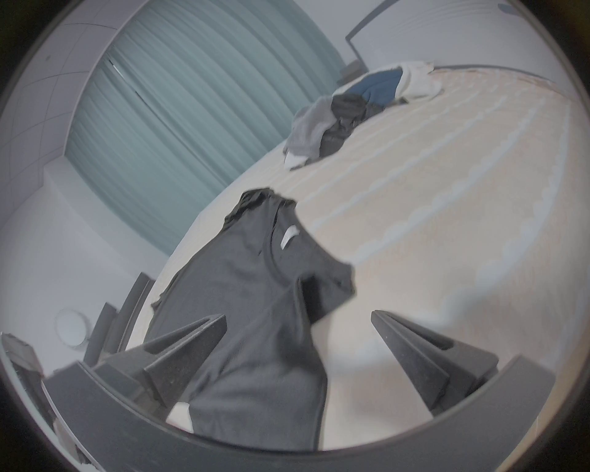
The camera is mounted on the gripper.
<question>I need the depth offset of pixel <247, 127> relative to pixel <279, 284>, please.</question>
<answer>Pixel <247, 127> is 110 cm farther back.</answer>
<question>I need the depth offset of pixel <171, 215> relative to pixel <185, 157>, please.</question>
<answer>Pixel <171, 215> is 40 cm farther back.</answer>
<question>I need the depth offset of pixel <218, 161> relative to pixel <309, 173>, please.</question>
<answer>Pixel <218, 161> is 109 cm farther back.</answer>
